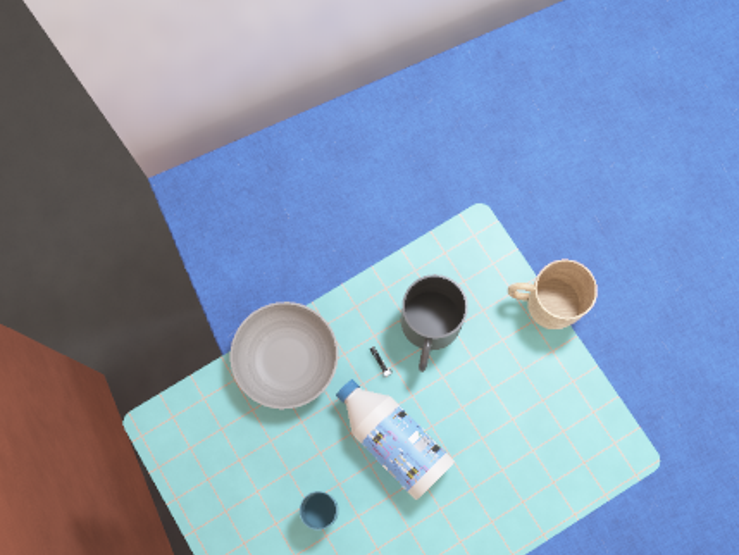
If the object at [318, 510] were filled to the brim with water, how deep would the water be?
4.9 centimetres
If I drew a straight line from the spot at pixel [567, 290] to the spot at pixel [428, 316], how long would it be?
18.6 centimetres
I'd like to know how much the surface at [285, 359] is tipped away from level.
0 deg
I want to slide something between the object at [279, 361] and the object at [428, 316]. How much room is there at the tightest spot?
8.7 centimetres
